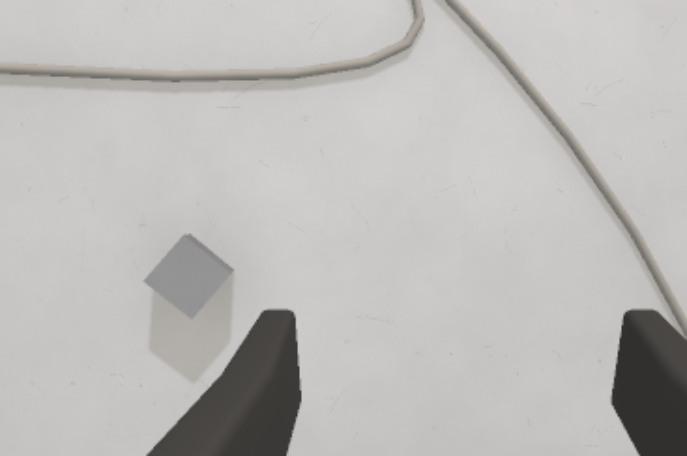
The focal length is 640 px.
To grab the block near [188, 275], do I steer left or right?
Left
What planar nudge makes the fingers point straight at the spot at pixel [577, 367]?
3.1 inches to the right, then 4.2 inches down
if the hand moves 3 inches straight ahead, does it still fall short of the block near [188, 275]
Yes
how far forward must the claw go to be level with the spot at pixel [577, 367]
About 7.0 inches
